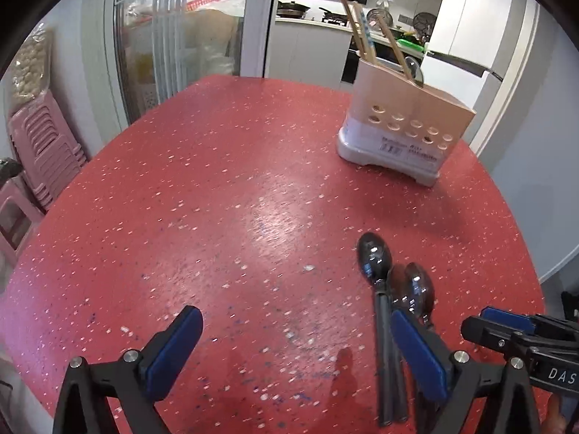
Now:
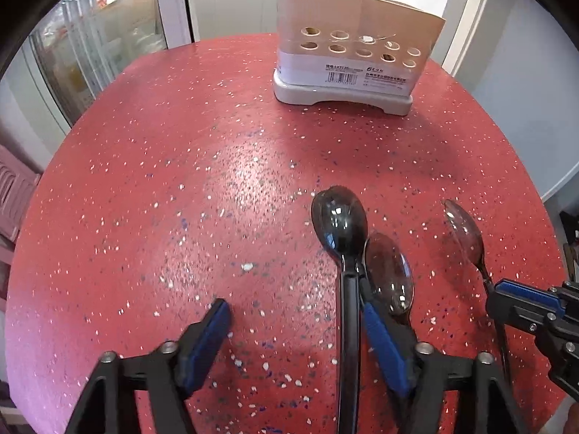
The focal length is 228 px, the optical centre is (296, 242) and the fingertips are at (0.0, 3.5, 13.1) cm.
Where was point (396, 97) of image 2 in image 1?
[427, 171]
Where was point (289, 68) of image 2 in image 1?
[356, 133]
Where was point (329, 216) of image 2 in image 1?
[367, 252]
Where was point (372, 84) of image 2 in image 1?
[411, 158]
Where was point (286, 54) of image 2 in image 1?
[355, 121]
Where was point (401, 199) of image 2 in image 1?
[418, 248]
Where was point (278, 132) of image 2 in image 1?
[336, 181]
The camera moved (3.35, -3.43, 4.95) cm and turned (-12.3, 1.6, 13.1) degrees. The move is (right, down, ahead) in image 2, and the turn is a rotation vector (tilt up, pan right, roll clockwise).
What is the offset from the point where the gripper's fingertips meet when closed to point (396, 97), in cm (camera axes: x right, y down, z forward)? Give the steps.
Match in image 1: (427, 171)
Lens distortion: too large to triangulate
Depth by eye ≈ 18.7 cm
Right of the camera ≈ 10.6 cm
Down from the camera ≈ -15.4 cm
From the fingertips = (right, down, depth) - fingertips = (10.6, -15.4, 18.7) - (0.0, 3.5, 13.1) = (10.6, -18.9, 5.6) cm
Would closing now pinch that exact spot? no
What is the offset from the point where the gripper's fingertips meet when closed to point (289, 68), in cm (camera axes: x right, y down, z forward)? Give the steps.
Match in image 1: (356, 133)
Lens distortion: too large to triangulate
Depth by eye ≈ 16.6 cm
Right of the camera ≈ -0.6 cm
Down from the camera ≈ -16.3 cm
From the fingertips = (right, down, depth) - fingertips = (-0.6, -16.3, 16.6) - (0.0, 3.5, 13.1) = (-0.6, -19.8, 3.5) cm
Would closing now pinch that exact spot? no
